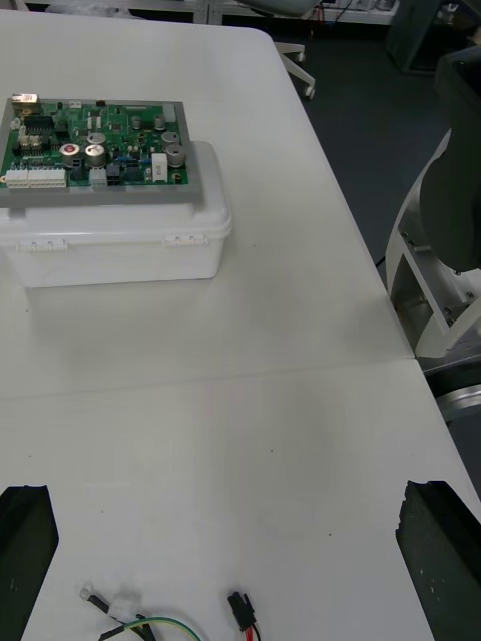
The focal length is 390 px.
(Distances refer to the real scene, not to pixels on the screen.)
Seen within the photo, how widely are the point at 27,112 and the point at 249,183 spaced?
0.331 metres

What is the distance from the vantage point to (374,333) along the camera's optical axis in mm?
507

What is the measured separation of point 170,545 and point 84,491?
0.307 ft

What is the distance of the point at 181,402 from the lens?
16.60 inches

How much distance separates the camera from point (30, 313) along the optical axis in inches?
17.86

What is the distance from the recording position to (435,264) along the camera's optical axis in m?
0.437

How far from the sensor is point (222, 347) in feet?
1.525

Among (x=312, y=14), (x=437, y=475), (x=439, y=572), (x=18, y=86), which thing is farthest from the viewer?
(x=312, y=14)

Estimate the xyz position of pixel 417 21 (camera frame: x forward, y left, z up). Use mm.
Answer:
(2480, -1149, 1902)

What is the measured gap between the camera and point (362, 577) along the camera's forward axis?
1.160 feet

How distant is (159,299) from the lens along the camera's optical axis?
19.27 inches

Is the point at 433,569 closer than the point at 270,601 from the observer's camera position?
Yes

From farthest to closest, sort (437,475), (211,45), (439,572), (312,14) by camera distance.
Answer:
(312,14) → (211,45) → (437,475) → (439,572)

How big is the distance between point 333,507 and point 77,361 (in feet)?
1.006

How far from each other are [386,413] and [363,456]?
0.061m

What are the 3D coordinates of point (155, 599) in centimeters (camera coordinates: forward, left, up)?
(32.4, 6.8, -23.4)

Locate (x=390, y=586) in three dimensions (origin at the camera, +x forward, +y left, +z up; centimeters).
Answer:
(35.3, -13.9, -24.3)

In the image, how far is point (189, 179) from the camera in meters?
0.393

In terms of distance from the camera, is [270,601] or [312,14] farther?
[312,14]

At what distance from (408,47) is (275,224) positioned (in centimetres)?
280.5

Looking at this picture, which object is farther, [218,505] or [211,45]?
[211,45]

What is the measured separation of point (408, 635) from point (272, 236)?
0.473 metres

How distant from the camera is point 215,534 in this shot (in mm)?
357
